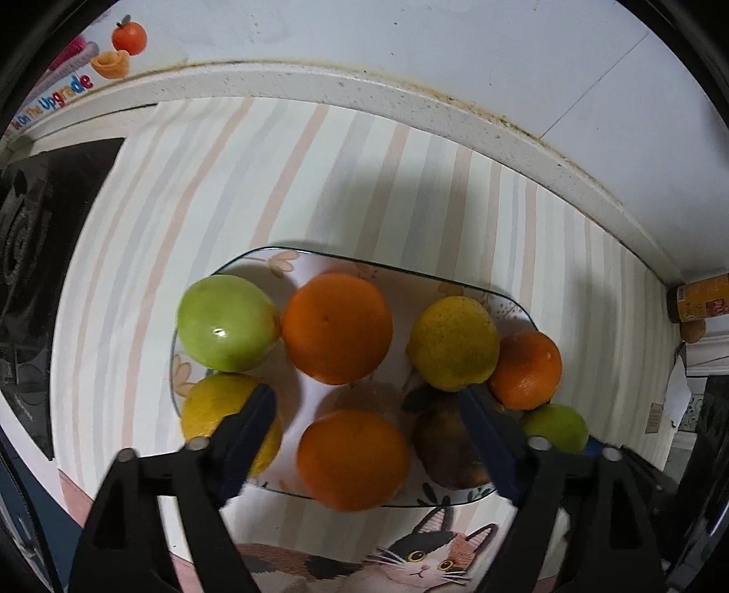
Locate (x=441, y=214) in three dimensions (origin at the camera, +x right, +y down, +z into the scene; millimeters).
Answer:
(62, -79, 217)

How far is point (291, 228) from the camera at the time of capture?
0.200 m

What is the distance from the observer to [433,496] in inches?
6.43

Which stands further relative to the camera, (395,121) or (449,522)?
(395,121)

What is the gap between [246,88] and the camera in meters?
0.197

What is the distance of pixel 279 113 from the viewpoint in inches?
8.31

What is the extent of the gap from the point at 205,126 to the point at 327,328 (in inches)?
9.69

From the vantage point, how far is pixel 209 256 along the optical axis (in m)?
0.189

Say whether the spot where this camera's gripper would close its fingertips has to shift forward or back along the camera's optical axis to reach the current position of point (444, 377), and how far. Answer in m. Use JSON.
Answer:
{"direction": "forward", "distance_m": 0.019}

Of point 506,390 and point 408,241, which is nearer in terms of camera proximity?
point 506,390

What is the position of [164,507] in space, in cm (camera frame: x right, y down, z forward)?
(-18.2, 17.7, 15.3)

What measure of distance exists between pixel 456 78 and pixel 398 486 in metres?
0.299

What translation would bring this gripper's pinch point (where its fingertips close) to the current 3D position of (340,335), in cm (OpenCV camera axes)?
(-1.3, -2.2, 1.0)

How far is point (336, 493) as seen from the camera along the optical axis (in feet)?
0.400

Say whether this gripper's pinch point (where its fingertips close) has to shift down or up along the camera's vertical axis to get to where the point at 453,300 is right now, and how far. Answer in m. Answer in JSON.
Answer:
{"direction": "up", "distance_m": 0.040}

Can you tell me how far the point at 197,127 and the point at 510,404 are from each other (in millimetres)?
361

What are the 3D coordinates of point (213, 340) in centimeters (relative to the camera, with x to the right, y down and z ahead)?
(-7.7, 1.5, 12.6)

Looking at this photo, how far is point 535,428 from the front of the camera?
0.141 m

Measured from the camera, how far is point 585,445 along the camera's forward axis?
5.21 inches

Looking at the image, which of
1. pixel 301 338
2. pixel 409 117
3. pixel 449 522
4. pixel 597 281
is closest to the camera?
pixel 301 338

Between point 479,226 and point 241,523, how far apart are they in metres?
0.325

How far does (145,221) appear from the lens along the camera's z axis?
0.183 meters

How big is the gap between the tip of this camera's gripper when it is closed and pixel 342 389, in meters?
0.058

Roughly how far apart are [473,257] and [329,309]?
138 millimetres

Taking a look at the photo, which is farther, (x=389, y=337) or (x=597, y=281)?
(x=597, y=281)

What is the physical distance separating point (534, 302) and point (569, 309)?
0.052m

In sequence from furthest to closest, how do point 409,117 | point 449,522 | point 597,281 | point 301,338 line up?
1. point 597,281
2. point 409,117
3. point 449,522
4. point 301,338
